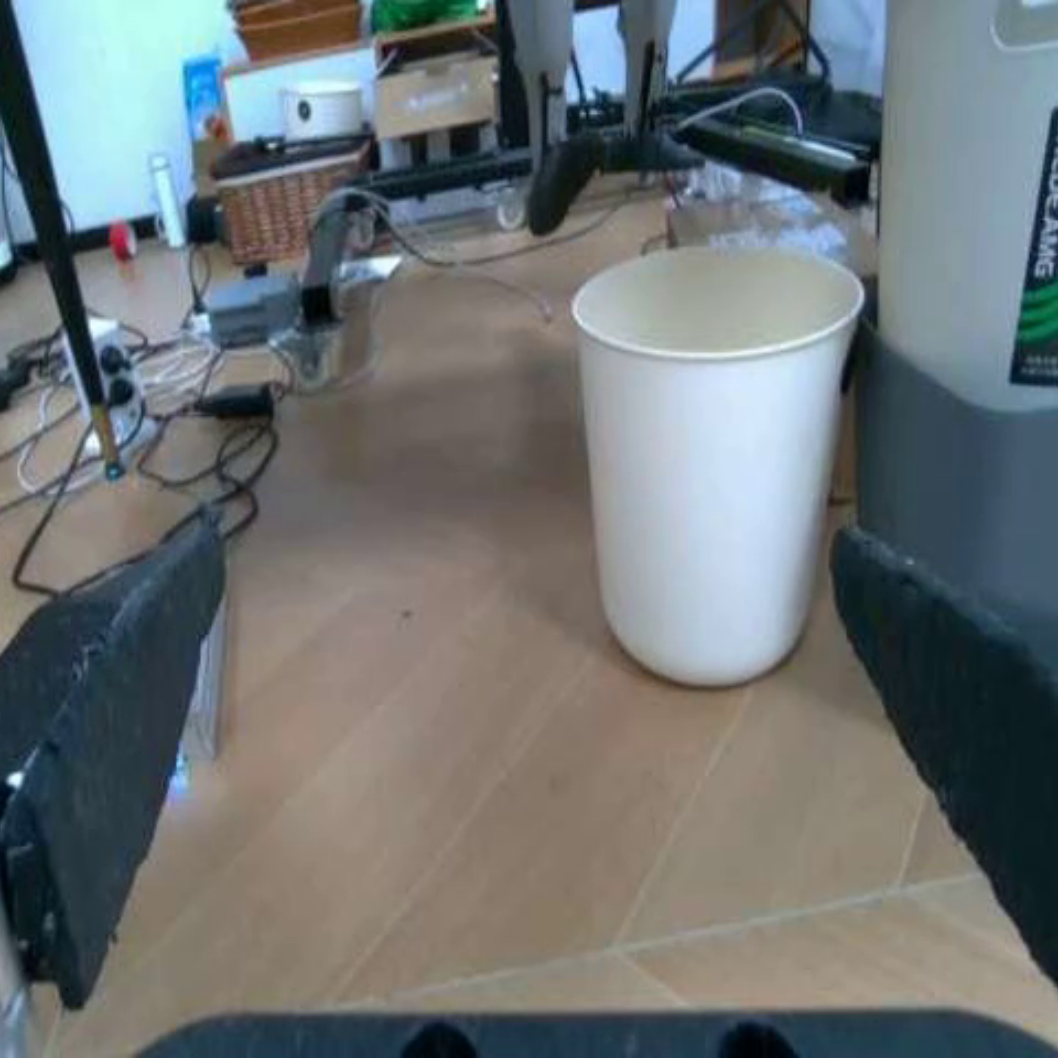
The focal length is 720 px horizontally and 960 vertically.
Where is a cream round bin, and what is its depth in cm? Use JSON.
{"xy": [715, 402], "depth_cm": 50.8}
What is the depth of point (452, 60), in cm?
208.2
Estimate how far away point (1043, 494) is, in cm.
43.4
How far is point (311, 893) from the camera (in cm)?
55.3
